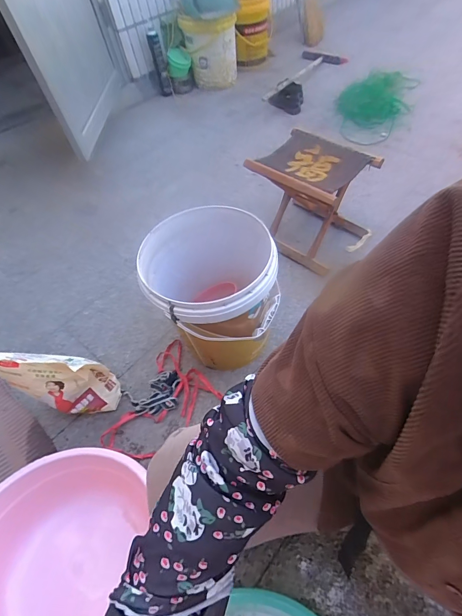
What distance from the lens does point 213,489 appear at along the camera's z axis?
282mm

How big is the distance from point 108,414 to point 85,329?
1.022ft

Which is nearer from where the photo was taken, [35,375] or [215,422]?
[215,422]

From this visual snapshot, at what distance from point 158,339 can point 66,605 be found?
0.626 m

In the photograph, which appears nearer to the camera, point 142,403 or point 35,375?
point 35,375

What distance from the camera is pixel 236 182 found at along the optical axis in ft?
4.971

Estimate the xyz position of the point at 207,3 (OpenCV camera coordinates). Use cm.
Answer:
(-13.3, -191.2, 216.3)

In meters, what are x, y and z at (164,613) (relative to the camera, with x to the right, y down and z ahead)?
(-0.055, 0.258, 0.274)

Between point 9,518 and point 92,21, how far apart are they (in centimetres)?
221.7

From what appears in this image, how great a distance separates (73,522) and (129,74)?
231.8 centimetres

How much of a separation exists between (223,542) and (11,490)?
1.980ft

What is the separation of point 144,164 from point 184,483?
1646 mm

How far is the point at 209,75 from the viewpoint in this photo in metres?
2.249

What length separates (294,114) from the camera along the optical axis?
193.8 cm

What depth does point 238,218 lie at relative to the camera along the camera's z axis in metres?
0.826

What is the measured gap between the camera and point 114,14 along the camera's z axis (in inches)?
75.82

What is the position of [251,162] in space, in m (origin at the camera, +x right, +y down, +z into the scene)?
(0.072, -0.463, 1.063)

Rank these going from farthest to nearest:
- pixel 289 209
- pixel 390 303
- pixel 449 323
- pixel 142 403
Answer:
pixel 289 209 → pixel 142 403 → pixel 390 303 → pixel 449 323

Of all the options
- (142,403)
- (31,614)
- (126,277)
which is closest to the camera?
(31,614)

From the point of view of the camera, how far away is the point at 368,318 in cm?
19.1

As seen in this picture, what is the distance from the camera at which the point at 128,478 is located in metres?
0.743

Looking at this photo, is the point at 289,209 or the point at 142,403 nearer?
the point at 142,403

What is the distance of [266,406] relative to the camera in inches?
10.19
